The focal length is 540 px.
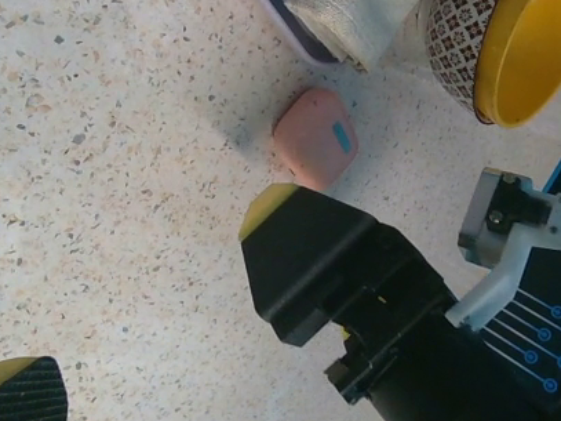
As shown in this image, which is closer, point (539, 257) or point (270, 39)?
point (270, 39)

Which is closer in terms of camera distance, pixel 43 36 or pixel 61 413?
pixel 61 413

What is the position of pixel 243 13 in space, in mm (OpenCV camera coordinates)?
(-16, -88, 236)

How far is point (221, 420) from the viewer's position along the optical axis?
39.0cm

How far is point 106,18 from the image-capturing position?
196 millimetres

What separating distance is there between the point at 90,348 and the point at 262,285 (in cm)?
10.3

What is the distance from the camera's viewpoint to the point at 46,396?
0.09m

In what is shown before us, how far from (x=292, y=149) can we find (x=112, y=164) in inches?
3.76

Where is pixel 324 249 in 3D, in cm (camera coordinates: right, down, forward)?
(1.8, 1.5, 21.6)

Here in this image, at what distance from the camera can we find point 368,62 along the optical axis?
25.0 cm

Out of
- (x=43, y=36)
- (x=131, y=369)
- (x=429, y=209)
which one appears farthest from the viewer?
(x=429, y=209)

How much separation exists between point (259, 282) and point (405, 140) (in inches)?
8.32

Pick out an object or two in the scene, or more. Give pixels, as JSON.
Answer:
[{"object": "yellow bowl", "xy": [523, 25]}]

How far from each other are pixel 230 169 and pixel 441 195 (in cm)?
27.1

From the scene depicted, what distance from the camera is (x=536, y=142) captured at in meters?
0.61

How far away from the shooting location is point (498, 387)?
0.21 metres

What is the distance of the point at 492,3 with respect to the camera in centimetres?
26.4

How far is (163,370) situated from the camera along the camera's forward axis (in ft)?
1.03
